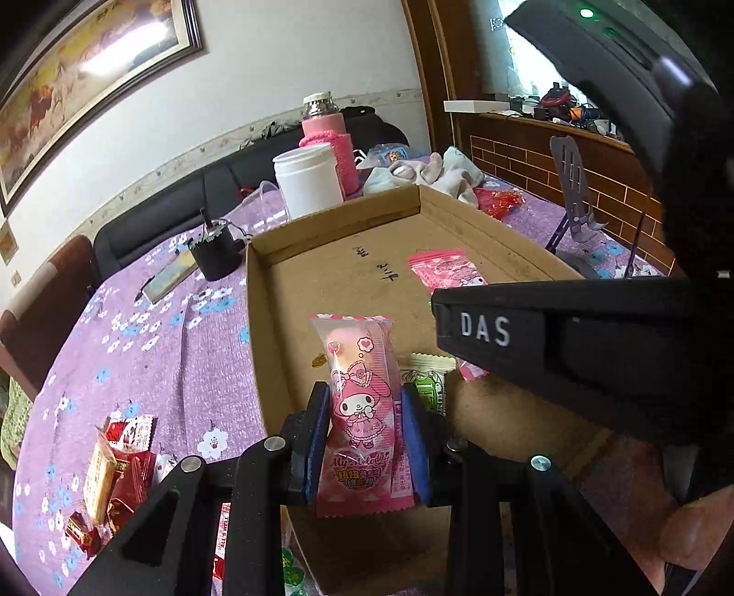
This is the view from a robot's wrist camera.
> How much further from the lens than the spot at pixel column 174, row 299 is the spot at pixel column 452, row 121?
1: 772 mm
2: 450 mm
1
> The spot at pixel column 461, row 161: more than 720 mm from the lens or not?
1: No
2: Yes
1
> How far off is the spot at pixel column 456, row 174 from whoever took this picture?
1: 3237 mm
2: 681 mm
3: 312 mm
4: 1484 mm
3
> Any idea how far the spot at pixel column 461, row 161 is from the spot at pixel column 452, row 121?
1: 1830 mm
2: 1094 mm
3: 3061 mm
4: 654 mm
2
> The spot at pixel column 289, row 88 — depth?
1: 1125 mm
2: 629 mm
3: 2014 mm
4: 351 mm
1
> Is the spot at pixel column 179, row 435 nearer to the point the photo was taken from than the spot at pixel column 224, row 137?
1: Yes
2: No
1
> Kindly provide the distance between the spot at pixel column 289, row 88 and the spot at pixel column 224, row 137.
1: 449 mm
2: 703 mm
1
